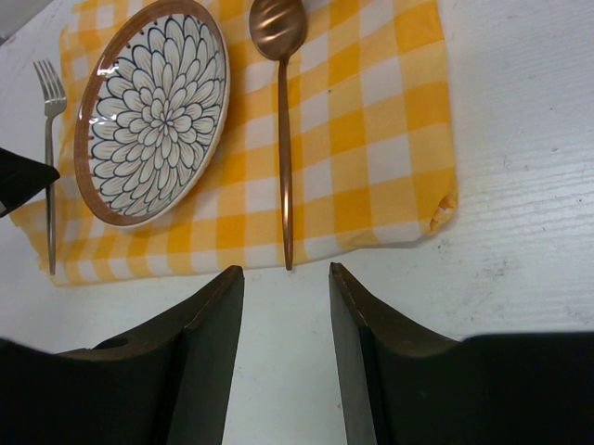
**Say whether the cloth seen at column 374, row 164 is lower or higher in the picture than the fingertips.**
higher

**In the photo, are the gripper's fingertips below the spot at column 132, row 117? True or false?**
true

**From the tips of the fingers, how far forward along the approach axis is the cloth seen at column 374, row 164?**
approximately 84 mm

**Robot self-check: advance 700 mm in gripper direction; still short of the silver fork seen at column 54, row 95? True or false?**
false

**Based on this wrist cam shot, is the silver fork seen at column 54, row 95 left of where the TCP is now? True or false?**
true

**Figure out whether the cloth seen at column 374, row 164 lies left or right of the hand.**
right

